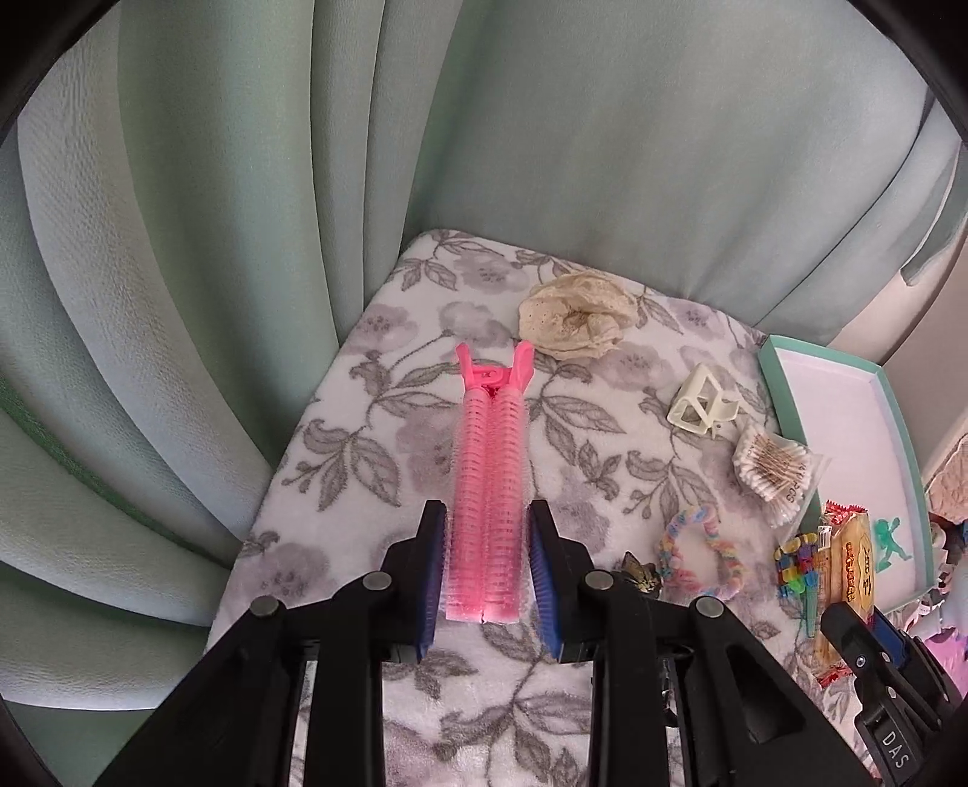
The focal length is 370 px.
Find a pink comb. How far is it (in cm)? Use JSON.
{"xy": [489, 496], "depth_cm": 11.8}
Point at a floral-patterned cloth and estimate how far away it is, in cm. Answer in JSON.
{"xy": [489, 711], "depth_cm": 14.5}
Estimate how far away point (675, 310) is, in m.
0.343
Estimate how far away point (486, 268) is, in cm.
34.3
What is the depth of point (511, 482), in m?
0.121
